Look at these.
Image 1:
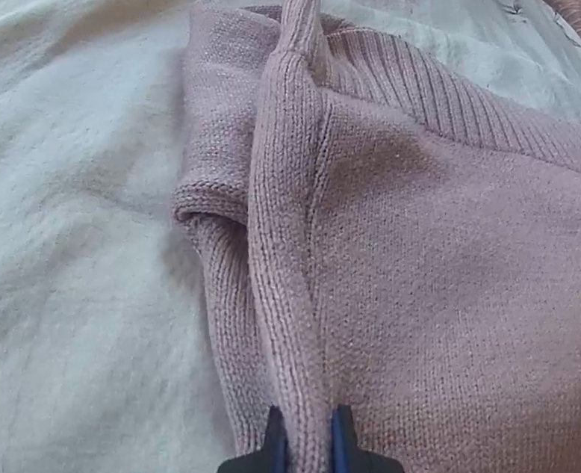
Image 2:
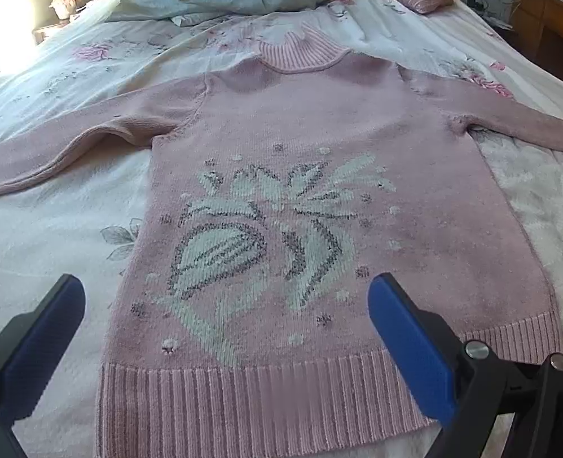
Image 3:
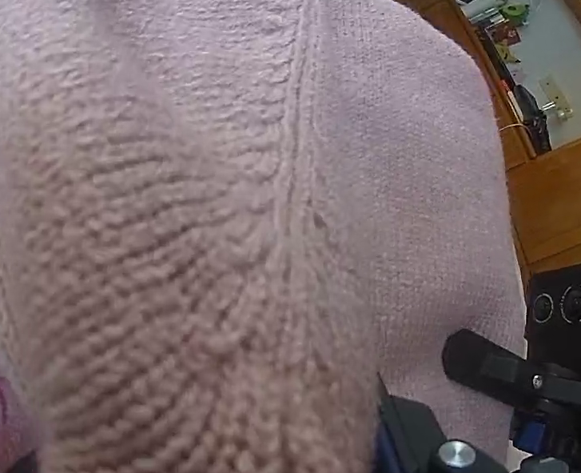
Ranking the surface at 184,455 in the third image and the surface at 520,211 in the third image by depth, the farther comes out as the surface at 520,211 in the third image.
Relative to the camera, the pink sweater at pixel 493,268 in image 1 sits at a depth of 6.6 in.
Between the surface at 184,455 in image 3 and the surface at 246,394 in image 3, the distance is 0.5 in.
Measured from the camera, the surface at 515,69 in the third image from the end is 14.3 in away.
